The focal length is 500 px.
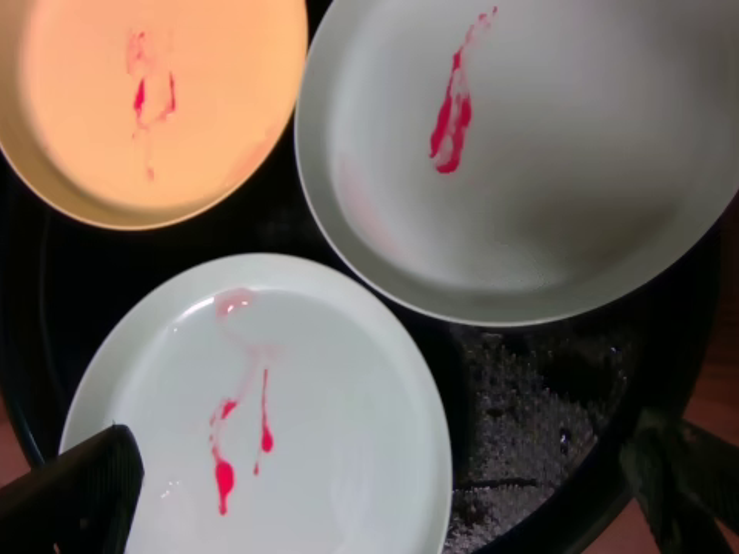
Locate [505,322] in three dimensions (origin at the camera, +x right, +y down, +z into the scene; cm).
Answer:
(5.2, 1.7, 18.9)

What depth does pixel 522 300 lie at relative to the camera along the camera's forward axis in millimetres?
203

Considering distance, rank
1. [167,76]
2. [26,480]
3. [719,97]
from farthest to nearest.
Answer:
[167,76] > [719,97] > [26,480]

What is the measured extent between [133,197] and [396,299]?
0.16 meters

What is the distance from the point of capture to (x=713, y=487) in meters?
0.07

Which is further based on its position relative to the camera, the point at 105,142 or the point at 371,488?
the point at 105,142

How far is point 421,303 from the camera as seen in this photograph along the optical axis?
0.21 metres

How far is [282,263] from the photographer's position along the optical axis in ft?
0.75

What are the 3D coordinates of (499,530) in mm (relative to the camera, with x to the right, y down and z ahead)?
(54, 106, 208)

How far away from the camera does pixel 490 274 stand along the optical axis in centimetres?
21.3

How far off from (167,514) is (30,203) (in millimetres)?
188

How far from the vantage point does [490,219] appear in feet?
0.70

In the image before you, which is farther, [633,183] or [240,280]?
[240,280]

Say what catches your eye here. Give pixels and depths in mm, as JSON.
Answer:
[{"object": "black tray", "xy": [545, 402], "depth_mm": 209}, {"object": "yellow plate", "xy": [136, 100], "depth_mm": 262}]

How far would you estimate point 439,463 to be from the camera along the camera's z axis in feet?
0.65

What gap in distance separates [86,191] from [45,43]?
86 mm

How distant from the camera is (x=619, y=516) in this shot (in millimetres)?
79

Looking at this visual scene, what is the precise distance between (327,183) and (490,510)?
0.522 ft
